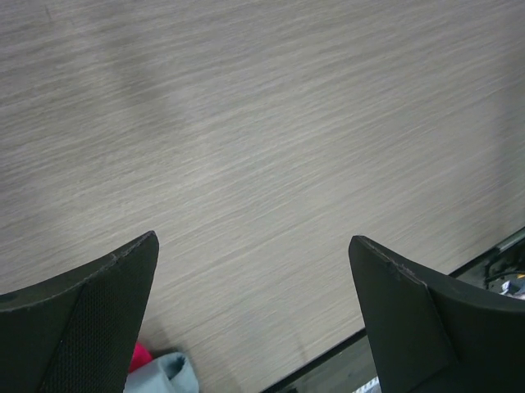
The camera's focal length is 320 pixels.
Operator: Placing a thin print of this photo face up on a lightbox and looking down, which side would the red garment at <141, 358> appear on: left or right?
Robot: left
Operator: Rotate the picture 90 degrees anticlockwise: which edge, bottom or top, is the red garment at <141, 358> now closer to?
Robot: bottom
